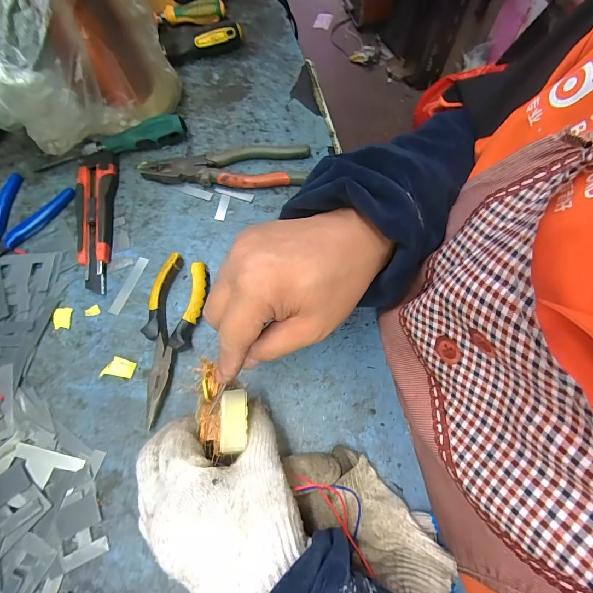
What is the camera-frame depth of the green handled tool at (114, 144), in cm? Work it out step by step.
Opposite edges: (36, 170), (186, 127)
True size across the line of sight ≈ 18.7 cm
Apparent size = √((186 − 36)² + (170 − 127)²) = 156 px
Focal length ≈ 340 px
Distance = focal length × true size ÷ apparent size = 340 × 18.7 ÷ 156 = 40.8 cm
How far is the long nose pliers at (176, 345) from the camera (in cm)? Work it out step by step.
Opposite edges: (204, 263), (148, 430)
True size across the line of sight ≈ 16.8 cm
Apparent size = √((204 − 148)² + (430 − 263)²) = 176 px
Distance = focal length × true size ÷ apparent size = 340 × 16.8 ÷ 176 = 32.5 cm
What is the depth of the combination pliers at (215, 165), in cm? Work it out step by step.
Opposite edges: (139, 172), (304, 172)
True size across the line of sight ≈ 19.4 cm
Apparent size = 304 − 139 = 165 px
Distance = focal length × true size ÷ apparent size = 340 × 19.4 ÷ 165 = 40.0 cm
